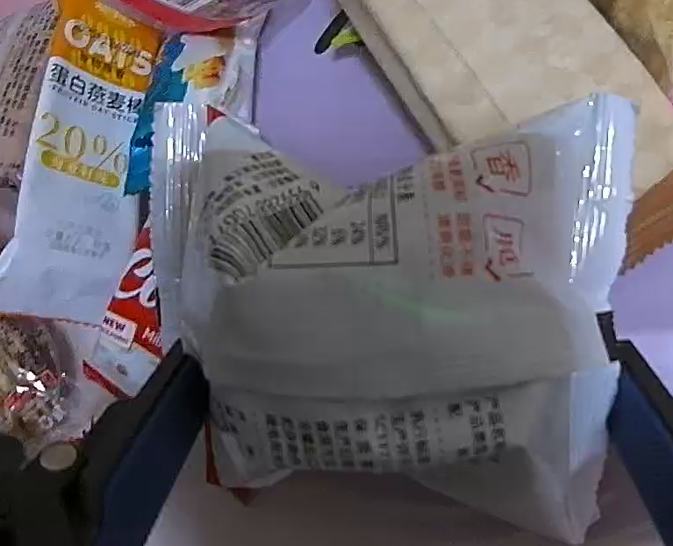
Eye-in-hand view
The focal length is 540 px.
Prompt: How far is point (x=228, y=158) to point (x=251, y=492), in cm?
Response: 9.0cm

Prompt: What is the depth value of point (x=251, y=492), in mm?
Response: 138mm

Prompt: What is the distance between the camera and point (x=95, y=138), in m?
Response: 0.157m

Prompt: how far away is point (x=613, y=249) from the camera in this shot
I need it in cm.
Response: 8.6cm

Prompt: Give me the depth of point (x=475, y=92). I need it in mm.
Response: 120mm

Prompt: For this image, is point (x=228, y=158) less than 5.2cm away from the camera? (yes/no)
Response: no

